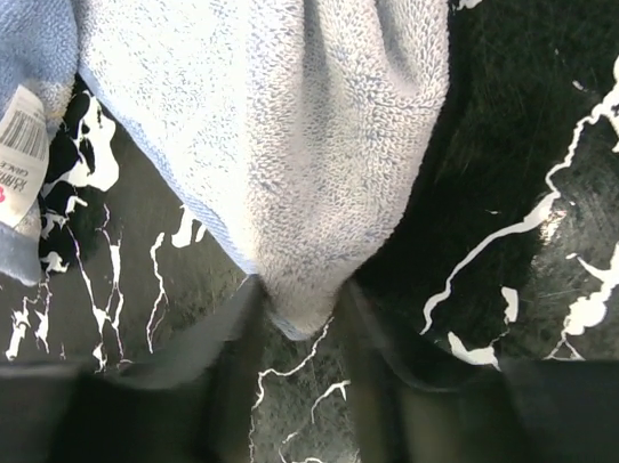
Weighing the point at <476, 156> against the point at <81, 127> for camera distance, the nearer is the point at <476, 156>.
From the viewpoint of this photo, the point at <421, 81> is 11.3 cm away.
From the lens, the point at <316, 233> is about 13.0 cm away.
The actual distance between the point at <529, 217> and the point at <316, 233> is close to 6.0 cm.
